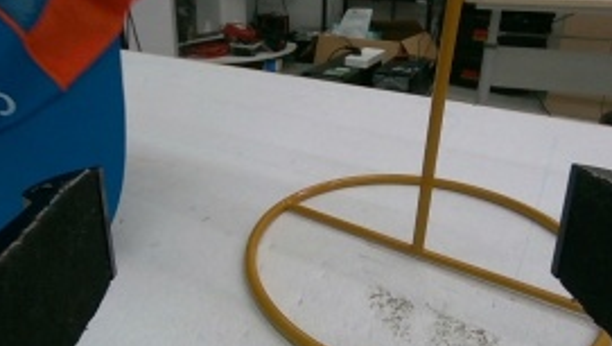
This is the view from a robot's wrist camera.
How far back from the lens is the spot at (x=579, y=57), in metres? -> Roughly 1.748m
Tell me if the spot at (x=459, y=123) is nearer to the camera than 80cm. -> Yes
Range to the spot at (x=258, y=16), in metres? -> Roughly 3.289m
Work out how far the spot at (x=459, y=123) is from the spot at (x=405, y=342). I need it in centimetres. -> Roughly 25.9cm
